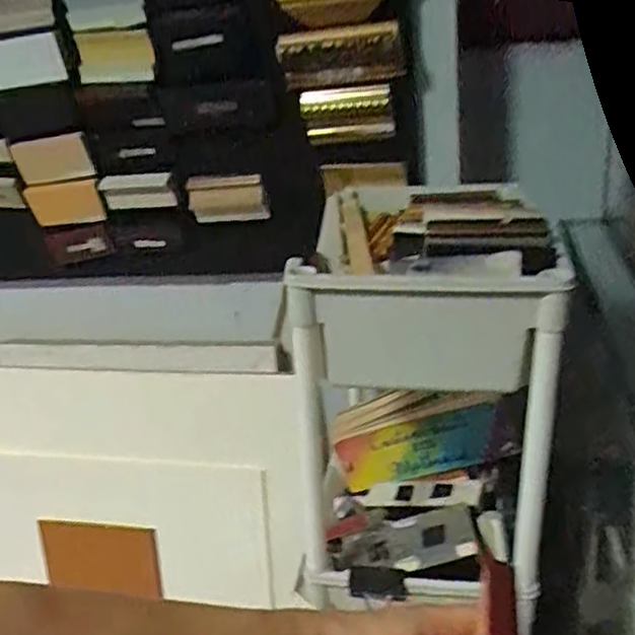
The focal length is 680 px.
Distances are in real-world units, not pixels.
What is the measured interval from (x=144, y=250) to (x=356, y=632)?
1.957ft

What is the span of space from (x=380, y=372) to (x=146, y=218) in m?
0.46

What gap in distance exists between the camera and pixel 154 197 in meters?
0.84

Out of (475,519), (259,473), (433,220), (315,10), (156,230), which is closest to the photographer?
(433,220)

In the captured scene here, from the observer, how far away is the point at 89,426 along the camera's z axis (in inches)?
40.02

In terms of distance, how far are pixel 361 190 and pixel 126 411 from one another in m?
0.49

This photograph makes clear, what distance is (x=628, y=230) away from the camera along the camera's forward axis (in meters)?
0.71

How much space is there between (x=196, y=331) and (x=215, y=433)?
14.8 centimetres

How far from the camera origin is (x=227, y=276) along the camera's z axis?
92.6 centimetres

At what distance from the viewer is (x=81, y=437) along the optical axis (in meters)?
1.03

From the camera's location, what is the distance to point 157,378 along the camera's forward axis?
37.78 inches

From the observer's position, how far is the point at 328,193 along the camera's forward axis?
0.75m

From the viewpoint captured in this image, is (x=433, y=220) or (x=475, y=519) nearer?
(x=433, y=220)

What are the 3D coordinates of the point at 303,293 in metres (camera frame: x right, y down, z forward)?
(-0.010, -0.018, 0.506)

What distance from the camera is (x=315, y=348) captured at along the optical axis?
522mm

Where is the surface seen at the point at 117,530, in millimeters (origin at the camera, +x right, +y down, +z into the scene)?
(-299, 317, 1007)

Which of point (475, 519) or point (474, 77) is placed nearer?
point (475, 519)

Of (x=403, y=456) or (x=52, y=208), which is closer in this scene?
(x=403, y=456)

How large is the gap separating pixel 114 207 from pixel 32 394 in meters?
0.34

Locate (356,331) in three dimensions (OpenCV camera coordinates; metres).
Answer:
(0.029, 0.010, 0.507)

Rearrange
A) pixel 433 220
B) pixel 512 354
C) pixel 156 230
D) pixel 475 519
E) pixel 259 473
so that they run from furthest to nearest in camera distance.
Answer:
pixel 259 473, pixel 156 230, pixel 475 519, pixel 433 220, pixel 512 354

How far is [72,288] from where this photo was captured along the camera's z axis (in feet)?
3.26

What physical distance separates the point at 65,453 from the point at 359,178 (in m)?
0.64
